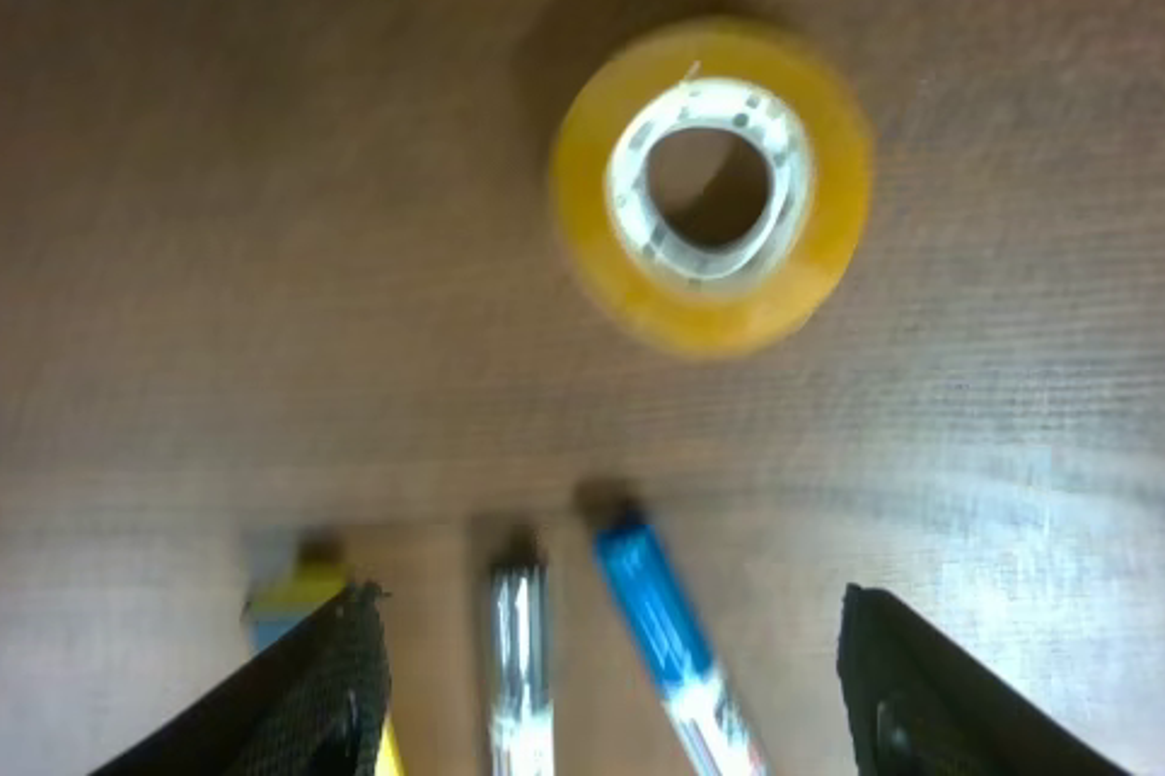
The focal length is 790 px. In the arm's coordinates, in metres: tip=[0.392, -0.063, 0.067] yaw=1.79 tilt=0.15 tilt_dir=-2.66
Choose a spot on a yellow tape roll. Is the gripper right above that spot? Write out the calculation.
Yellow tape roll: at (719, 73)
Going straight down, the gripper lands at: (634, 398)
Error right in the image ≈ 0.015 m
Error up in the image ≈ 0.066 m
Image right, in the arm's axes = (cos(yaw), sin(yaw)) = (cos(1.79), sin(1.79)) = (-0.217, 0.976)
Image up, in the arm's axes = (-sin(yaw), cos(yaw)) = (-0.976, -0.217)
Move = error right · image right + error up · image up = 0.015 · (-0.217, 0.976) + 0.066 · (-0.976, -0.217) = (-0.068, 0.000) m
Target = tip + move = (0.392, -0.063) + (-0.068, 0.000) = (0.324, -0.063) m
Distance to move = √((-0.068)² + 0.000²) = 0.068 m
Lined up (within 0.02 m)? 0.068 ≥ 0.02, so no
